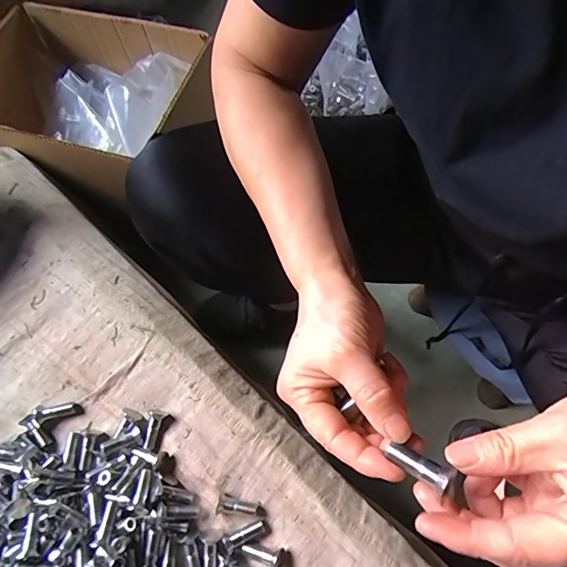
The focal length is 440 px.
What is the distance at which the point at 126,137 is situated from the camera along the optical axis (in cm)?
67.8

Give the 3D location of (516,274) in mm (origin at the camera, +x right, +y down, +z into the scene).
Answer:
(197, -7, 367)

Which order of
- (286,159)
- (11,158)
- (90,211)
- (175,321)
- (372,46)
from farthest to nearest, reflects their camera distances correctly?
(90,211) → (11,158) → (175,321) → (286,159) → (372,46)

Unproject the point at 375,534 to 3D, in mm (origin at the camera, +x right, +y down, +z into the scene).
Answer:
(78, 212, 369)

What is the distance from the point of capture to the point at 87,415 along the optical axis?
1.413 ft

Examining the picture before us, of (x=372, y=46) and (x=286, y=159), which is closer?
(x=372, y=46)

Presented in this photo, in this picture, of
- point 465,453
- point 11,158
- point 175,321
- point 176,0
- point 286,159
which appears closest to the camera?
point 465,453

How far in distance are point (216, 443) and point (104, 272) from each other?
9.02 inches

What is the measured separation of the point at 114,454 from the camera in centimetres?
40.1

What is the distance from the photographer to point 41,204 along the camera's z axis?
531 millimetres

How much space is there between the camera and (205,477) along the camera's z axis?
1.284 feet

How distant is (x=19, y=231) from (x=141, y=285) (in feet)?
0.527

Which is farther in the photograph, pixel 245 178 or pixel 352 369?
pixel 245 178

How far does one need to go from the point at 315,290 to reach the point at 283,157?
0.103 metres

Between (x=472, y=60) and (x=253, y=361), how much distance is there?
610 millimetres

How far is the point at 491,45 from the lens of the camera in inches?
8.46

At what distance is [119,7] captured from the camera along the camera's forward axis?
0.892 metres

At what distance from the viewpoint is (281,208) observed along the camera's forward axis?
0.300 metres

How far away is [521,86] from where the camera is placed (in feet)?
0.721

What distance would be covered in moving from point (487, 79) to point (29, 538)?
479 millimetres

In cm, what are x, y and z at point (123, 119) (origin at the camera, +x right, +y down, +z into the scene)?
(-25.3, -25.9, 68.8)

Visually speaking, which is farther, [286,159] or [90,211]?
[90,211]

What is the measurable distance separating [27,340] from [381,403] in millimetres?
404
